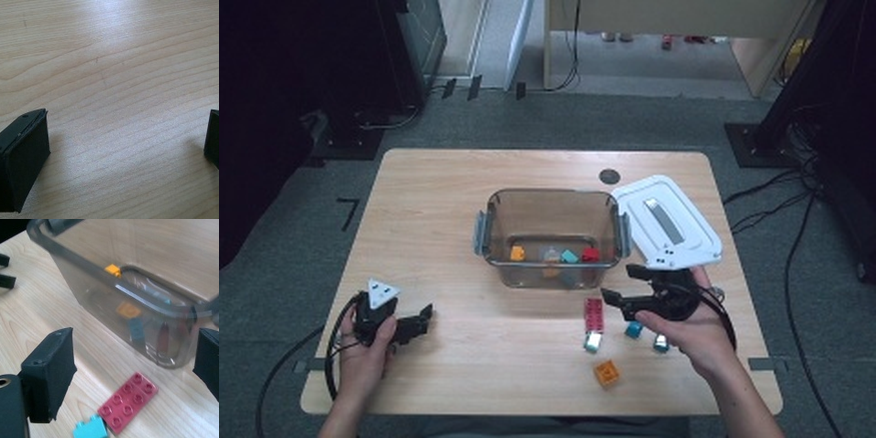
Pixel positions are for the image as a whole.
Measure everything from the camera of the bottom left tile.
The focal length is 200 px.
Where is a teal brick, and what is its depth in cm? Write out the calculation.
Location: (90, 429)
Opposite edges: (76, 427), (106, 427)
Apparent span = 106 - 76 = 30 px
Physical span ~ 3.1 cm
Distance = focal length * physical span / apparent span = 200 * 3.1 / 30 = 20.7 cm
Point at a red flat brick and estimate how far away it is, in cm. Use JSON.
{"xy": [128, 400], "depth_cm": 21.1}
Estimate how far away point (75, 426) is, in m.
0.214
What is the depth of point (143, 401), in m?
0.208
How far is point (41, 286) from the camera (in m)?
0.364
